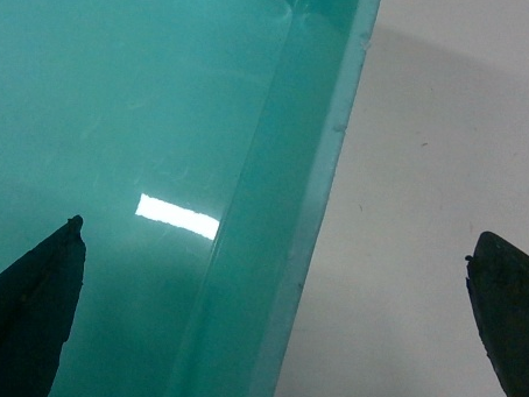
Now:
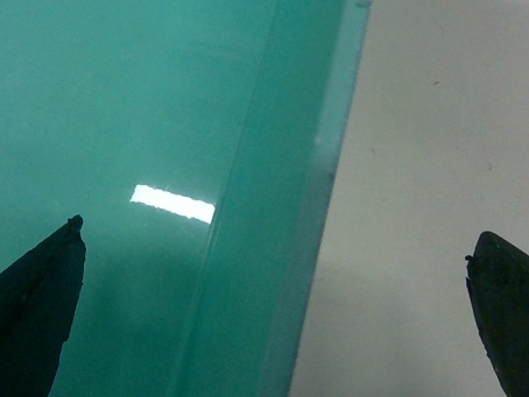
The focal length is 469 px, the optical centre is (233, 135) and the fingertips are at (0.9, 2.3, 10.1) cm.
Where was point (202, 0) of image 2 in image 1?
[209, 53]
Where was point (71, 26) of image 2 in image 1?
[84, 73]
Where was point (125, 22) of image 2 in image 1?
[136, 71]
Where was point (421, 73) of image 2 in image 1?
[410, 135]
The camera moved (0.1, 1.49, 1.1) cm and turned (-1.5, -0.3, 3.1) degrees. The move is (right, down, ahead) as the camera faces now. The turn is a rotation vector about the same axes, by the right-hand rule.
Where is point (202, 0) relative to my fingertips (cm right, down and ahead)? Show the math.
Same point in image 1: (209, 53)
Lens distortion: small
With the camera's turn undone = (209, 53) rotated by (1.5, 0.3, -3.1) degrees = (207, 42)
Disparity in y = 42 - 0 = 42 px
Pixels from centre = 42 - 135 = -93 px
Depth = (focal length * move down - pixels from centre * move ahead) / disparity = (469 * 1.49 - (-93) * 1.1) / 42 = (698.81 - (-102.3)) / 42 = 801.11 / 42 = 19.1 cm
Right of the camera = (x - centre x) * depth / focal length = (202 - 233) * 19.1 / 469 = -1.3 cm
Down from the camera = (y - centre y) * depth / focal length = (0 - 135) * 19.1 / 469 = -5.5 cm
Offset = (right, down, depth) - fingertips = (-1.3, -5.5, 19.1) - (0.9, 2.3, 10.1) = (-2.2, -7.8, 9.0) cm
Would the fingertips close on that exact spot? no
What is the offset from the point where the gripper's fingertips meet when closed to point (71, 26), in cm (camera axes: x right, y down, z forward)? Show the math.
Same point in image 1: (84, 73)
Lens distortion: small
With the camera's turn undone = (84, 73) rotated by (1.5, 0.3, -3.1) degrees = (83, 69)
Disparity in y = 69 - 26 = 43 px
Pixels from centre = 69 - 135 = -66 px
Depth = (focal length * move down - pixels from centre * move ahead) / disparity = (469 * 1.49 - (-66) * 1.1) / 43 = (698.81 - (-72.6)) / 43 = 771.41 / 43 = 17.9 cm
Right of the camera = (x - centre x) * depth / focal length = (71 - 233) * 17.9 / 469 = -6.2 cm
Down from the camera = (y - centre y) * depth / focal length = (26 - 135) * 17.9 / 469 = -4.2 cm
Offset = (right, down, depth) - fingertips = (-6.2, -4.2, 17.9) - (0.9, 2.3, 10.1) = (-7.1, -6.5, 7.8) cm
Would the fingertips close on that exact spot? no
